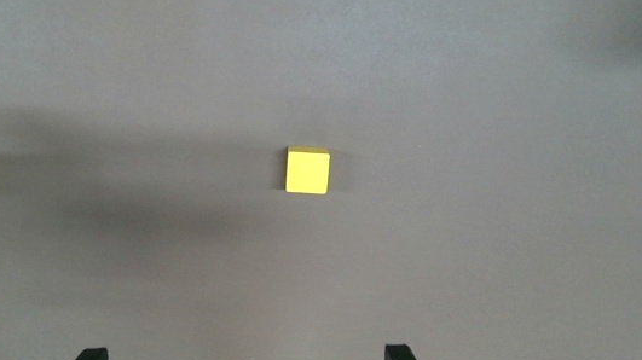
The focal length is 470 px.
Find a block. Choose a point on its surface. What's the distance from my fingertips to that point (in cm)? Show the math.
Where the fingertips would meet: at (247, 354), depth ≈ 16.4 cm
Block: at (308, 170), depth ≈ 55.5 cm
Forward = object depth - fingertip depth = 55.5 - 16.4 = 39.1 cm
Right of the fingertips ≈ 4.6 cm
Down from the fingertips ≈ -7.6 cm
Distance = sqrt(forward^2 + right^2 + down^2) = sqrt(39.1^2 + 4.6^2 + (-7.6)^2) = 40.1 cm
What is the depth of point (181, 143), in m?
0.599
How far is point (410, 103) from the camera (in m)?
0.578
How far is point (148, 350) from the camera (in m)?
0.672
